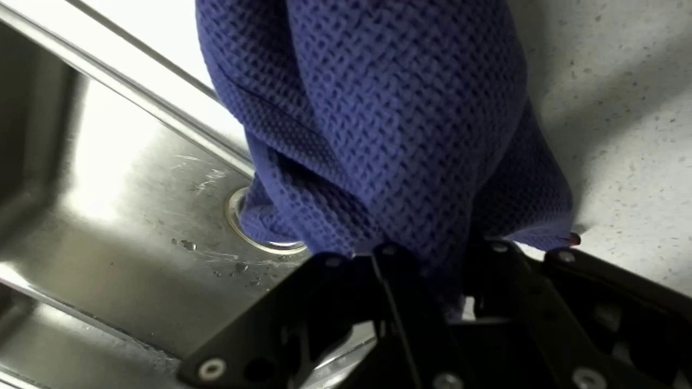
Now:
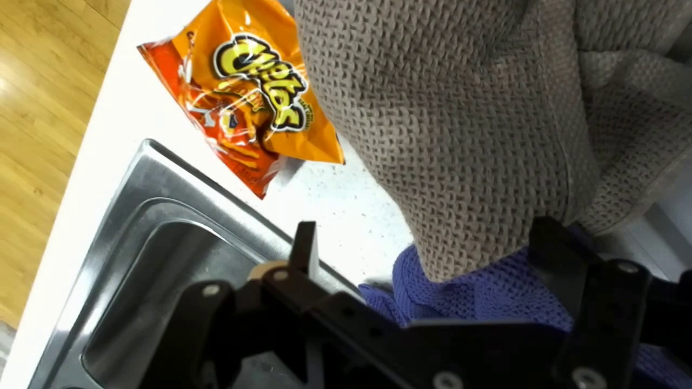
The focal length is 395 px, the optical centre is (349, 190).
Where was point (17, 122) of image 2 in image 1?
out of view
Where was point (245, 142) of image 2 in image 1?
out of view
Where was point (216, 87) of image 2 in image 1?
out of view
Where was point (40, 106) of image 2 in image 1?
out of view
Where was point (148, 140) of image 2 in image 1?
out of view
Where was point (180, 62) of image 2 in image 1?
out of view
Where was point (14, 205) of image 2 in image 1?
out of view
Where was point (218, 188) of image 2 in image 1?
out of view
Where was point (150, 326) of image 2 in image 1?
[43, 203]
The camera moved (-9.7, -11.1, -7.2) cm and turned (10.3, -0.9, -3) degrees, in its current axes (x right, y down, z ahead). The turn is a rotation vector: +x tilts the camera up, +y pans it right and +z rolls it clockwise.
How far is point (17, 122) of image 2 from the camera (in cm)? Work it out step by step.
Match in image 1: out of view, so can't triangulate
Depth by eye: about 152.3 cm
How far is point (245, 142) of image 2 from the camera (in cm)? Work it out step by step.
Match in image 1: out of view, so can't triangulate
Depth by eye: about 21.5 cm
